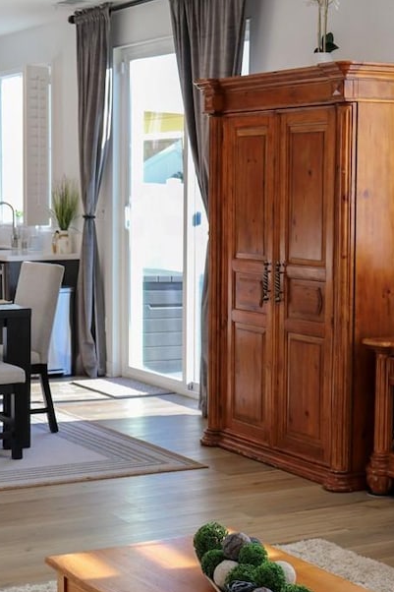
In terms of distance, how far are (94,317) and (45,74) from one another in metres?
1.95

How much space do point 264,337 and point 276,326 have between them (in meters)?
0.12

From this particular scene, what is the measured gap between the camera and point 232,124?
5.78 metres

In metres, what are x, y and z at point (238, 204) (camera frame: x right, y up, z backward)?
(0.21, 0.46, -5.76)

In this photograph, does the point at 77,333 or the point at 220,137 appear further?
the point at 77,333

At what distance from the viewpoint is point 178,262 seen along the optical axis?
758 centimetres

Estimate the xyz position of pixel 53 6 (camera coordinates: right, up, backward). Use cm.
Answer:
(-101, 204, -805)

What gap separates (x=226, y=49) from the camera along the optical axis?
6.46 metres

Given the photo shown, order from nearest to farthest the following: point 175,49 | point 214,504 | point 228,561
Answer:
point 228,561, point 214,504, point 175,49

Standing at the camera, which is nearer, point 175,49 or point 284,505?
point 284,505

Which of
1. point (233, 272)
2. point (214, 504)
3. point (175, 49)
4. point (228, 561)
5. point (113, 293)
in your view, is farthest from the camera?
point (113, 293)

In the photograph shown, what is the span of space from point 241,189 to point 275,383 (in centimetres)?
99

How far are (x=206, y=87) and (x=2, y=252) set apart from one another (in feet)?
10.5

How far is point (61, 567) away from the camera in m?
2.92

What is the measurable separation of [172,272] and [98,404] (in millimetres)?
1088

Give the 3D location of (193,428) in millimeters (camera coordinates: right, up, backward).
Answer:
(-22, -748, -6441)

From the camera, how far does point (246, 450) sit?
18.9 feet

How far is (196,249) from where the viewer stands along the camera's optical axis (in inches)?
288

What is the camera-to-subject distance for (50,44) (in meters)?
8.81

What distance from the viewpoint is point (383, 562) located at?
4.14m

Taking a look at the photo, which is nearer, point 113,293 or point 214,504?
point 214,504

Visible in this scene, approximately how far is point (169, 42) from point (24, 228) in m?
2.33

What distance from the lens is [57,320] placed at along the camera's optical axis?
8.19 meters
